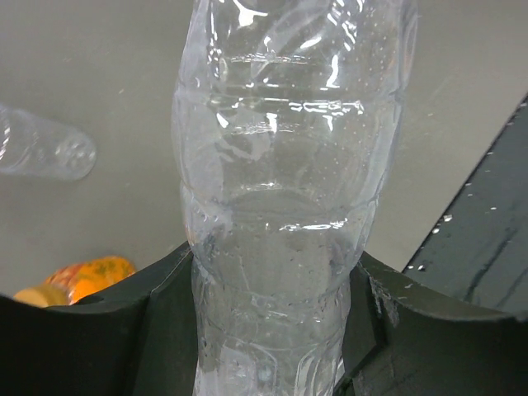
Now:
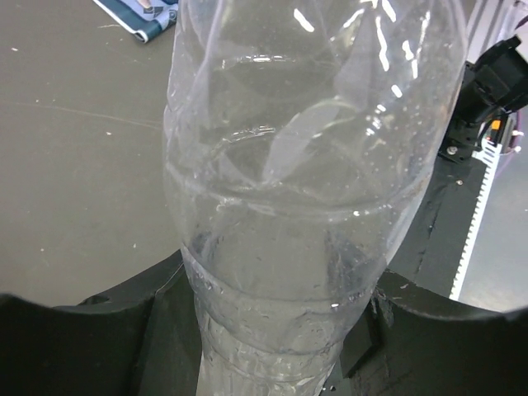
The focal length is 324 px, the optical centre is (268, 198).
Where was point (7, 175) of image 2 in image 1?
[88, 13]
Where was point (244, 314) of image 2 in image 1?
moved
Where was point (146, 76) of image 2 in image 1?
out of view
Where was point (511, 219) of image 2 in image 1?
out of view
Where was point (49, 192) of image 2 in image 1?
[125, 31]
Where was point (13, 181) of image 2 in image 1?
[93, 20]
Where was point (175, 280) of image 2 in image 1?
on the gripper
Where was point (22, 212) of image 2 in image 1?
[103, 52]
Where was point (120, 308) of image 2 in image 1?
on the gripper
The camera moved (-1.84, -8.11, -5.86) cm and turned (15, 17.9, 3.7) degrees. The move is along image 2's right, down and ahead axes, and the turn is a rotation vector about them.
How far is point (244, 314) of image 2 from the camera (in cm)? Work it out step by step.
Same point in image 1: it moved, so can't triangulate
Depth: about 7.7 cm
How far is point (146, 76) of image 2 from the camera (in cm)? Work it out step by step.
Same point in image 1: out of view, so can't triangulate
Depth: about 47.1 cm
